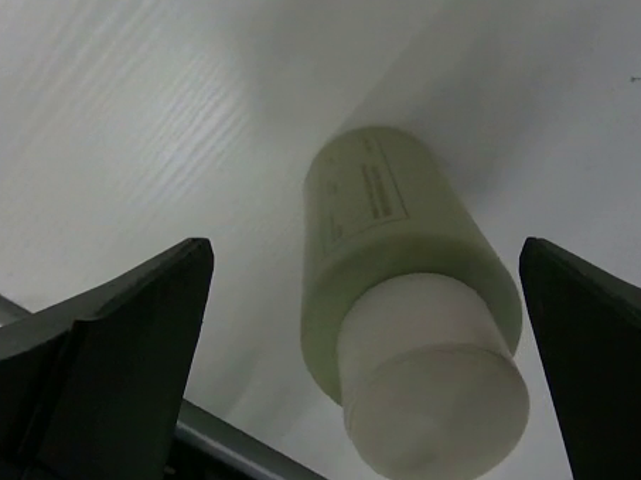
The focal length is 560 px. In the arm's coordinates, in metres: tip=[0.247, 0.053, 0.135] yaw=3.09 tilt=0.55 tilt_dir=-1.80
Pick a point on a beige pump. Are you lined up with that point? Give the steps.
Beige pump: at (412, 303)
Where the gripper would land: (350, 194)
Error right in the picture ≈ 0.013 m
Error up in the picture ≈ -0.012 m
Picture right, in the arm's axes = (cos(yaw), sin(yaw)) = (cos(3.09), sin(3.09)) = (-0.999, 0.052)
Picture up, in the arm's axes = (-sin(yaw), cos(yaw)) = (-0.052, -0.999)
Move = error right × picture right + error up × picture up = 0.013 × (-0.999, 0.052) + (-0.012) × (-0.052, -0.999) = (-0.012, 0.013) m
New position = tip + move = (0.247, 0.053) + (-0.012, 0.013) = (0.235, 0.066) m
Length of the move = √((-0.012)² + 0.013²) = 0.018 m
Lined up (within 0.02 m)? 0.018 < 0.02, so yes
